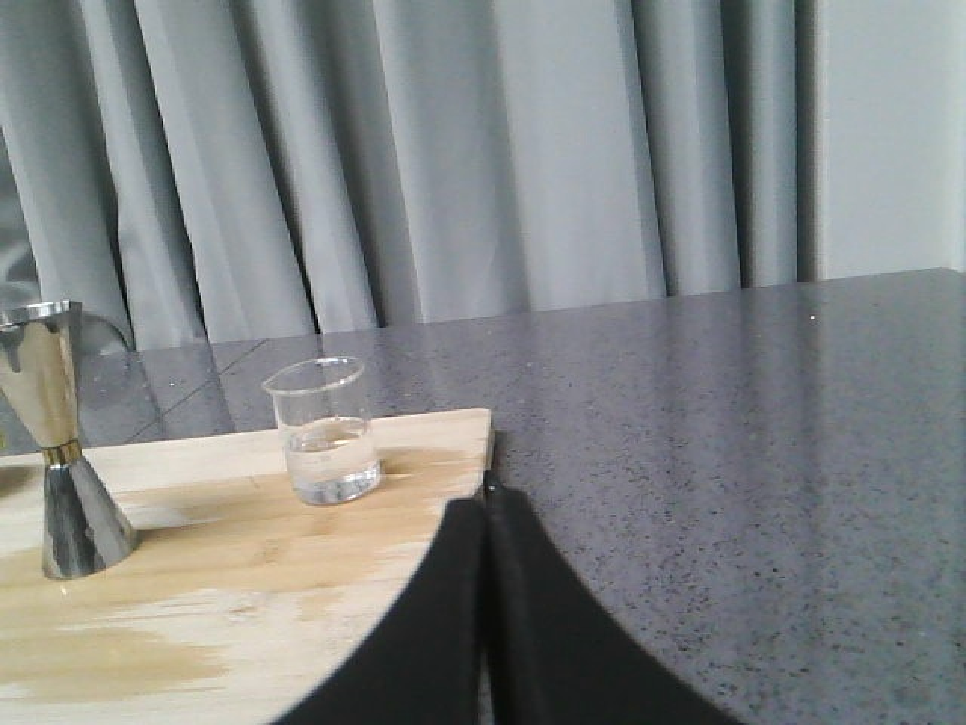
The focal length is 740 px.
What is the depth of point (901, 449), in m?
0.374
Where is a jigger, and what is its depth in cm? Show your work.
Pixel: (88, 535)
Endpoints: (32, 306), (95, 572)
Apparent size = √((95 − 32)² + (572 − 306)²) = 273 px
True size ≈ 11.8 cm
Distance from the camera = focal length × true size / apparent size = 740 × 11.8 / 273 = 32.0 cm
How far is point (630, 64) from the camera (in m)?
0.676
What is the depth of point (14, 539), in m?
0.367
